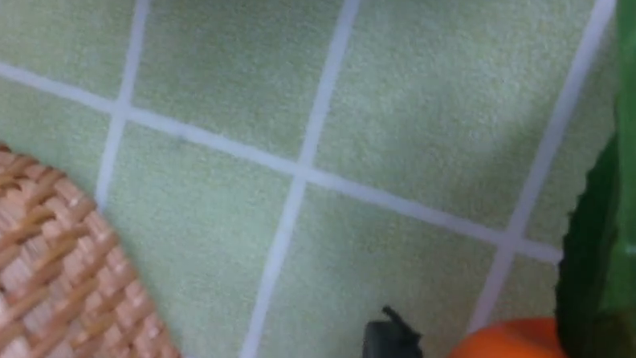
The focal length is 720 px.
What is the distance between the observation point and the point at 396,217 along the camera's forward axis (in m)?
0.128

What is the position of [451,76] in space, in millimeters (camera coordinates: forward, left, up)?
(122, -22, 17)

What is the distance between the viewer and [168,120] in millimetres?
137

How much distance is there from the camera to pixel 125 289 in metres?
0.141

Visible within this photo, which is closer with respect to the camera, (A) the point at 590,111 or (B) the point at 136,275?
(A) the point at 590,111

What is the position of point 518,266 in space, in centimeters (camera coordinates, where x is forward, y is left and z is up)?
(12.4, -3.3, -1.5)

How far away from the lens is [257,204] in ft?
0.440

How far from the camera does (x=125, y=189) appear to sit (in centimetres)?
14.2

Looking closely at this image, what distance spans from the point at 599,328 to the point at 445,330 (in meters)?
0.046

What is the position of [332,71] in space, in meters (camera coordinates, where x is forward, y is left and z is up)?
(0.127, -0.003, 0.019)

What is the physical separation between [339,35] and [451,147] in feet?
0.089

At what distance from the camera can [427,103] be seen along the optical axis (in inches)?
4.87

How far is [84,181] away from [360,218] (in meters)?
0.058

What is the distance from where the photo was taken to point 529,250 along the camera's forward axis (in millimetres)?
123

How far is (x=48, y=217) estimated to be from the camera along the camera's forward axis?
13.7cm

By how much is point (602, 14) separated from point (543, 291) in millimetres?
45

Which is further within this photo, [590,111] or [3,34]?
[3,34]

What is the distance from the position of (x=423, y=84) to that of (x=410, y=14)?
0.012 meters

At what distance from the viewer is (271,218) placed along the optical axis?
0.134 metres

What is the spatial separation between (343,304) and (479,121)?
0.040 metres
